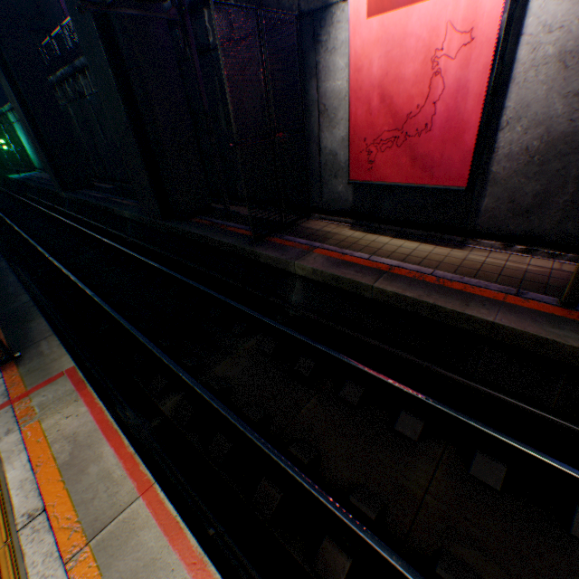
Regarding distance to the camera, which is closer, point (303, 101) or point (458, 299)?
point (458, 299)

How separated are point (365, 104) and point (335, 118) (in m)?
1.46

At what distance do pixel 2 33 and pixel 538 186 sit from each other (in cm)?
2436

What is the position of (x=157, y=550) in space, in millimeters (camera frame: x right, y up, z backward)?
(-1116, -2213, -2455)

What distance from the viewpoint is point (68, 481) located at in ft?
9.92

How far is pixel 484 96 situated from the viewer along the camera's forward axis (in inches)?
193

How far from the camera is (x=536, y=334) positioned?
409cm

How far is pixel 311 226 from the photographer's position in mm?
8664

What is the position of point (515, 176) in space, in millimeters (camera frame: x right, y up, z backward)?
(4371, 2181, -5605)

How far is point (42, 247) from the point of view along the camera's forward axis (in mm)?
13023

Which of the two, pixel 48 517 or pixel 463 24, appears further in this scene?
pixel 463 24

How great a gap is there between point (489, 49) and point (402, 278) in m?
3.87

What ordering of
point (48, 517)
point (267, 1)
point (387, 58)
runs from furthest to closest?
point (267, 1) → point (387, 58) → point (48, 517)

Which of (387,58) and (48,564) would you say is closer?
(48,564)

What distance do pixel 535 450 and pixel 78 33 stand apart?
47.3ft

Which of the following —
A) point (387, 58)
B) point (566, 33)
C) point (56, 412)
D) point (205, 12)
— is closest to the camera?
point (56, 412)

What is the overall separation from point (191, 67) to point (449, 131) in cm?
914

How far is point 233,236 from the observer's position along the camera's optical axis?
8.68m

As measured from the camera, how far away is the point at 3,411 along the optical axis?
154 inches

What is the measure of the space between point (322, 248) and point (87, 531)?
626cm

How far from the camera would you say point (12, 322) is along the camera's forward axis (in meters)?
5.84

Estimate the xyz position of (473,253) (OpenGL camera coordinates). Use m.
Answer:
(3.95, 0.77, -6.22)

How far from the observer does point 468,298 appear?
4949 mm
